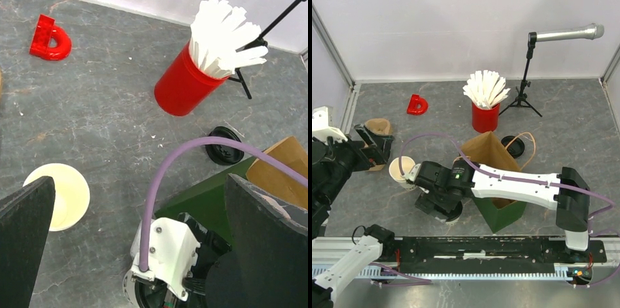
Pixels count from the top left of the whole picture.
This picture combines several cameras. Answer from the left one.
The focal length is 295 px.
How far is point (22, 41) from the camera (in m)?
0.603
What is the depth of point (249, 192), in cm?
11.6
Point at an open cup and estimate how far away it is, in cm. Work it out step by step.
Pixel: (64, 196)
Endpoints: (44, 165), (77, 221)
Apparent size = √((77 − 44)² + (221 − 165)²) = 65 px
Real size ≈ 8.7 cm
Distance from the camera = focal length × real size ÷ apparent size = 295 × 8.7 ÷ 65 = 39.5 cm
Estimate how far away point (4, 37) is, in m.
0.591
